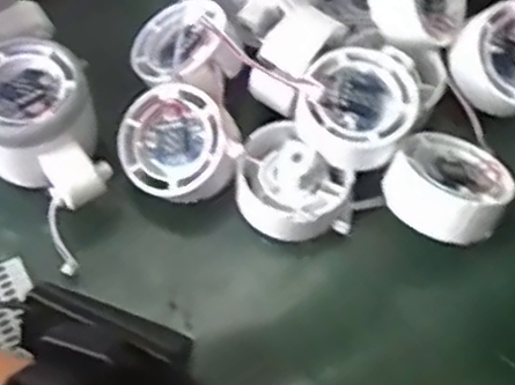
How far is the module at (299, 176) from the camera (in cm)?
39.2
